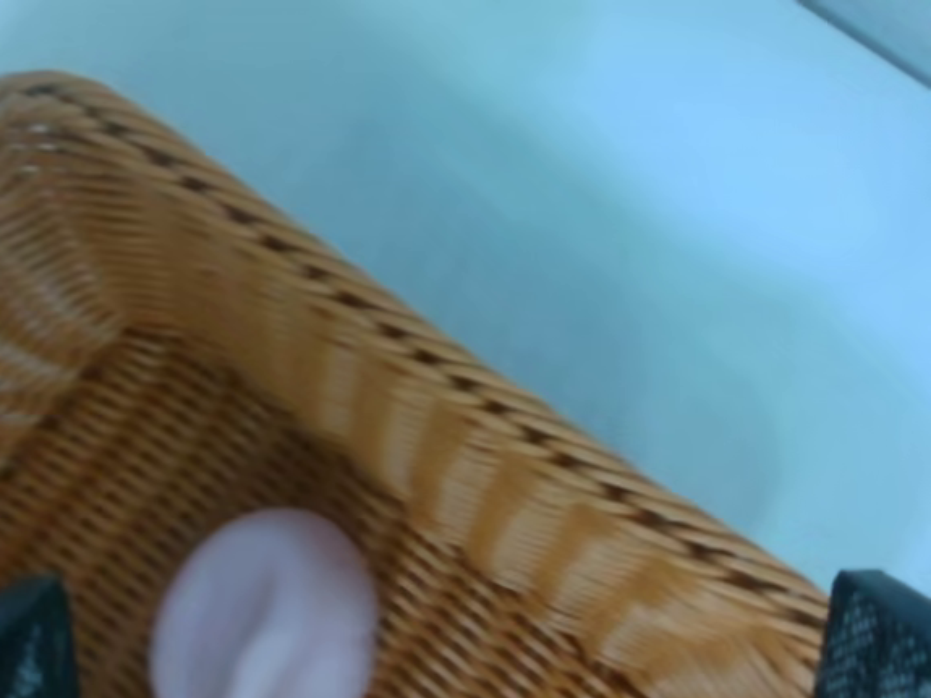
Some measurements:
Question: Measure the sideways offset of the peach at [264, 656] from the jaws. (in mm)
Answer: About 41 mm left.

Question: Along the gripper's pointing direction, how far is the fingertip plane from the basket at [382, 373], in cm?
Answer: Around 13.1 cm forward.

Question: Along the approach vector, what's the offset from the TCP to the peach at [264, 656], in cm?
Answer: Close to 12.6 cm.

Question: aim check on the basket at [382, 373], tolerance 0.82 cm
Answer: nope

